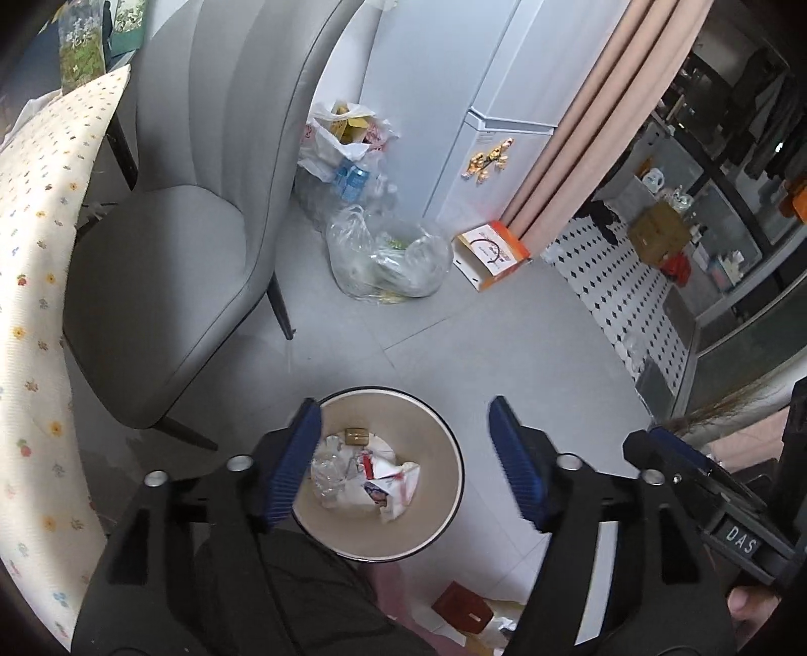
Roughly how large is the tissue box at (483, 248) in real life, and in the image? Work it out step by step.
Real size ≈ 21.5 cm
Opposite edges: (468, 231), (506, 275)
Size in the image = sqrt((506 - 468)^2 + (275 - 231)^2) = 58 px
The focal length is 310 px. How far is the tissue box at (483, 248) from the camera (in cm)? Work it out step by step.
Distance from the camera = focal length * real size / size in the image = 310 * 21.5 / 58 = 114.9 cm
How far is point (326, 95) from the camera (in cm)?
84.0
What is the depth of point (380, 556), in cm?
31.2
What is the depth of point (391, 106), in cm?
81.9
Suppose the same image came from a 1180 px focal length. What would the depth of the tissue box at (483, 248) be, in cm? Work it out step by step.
Distance from the camera = focal length * real size / size in the image = 1180 * 21.5 / 58 = 437.4 cm
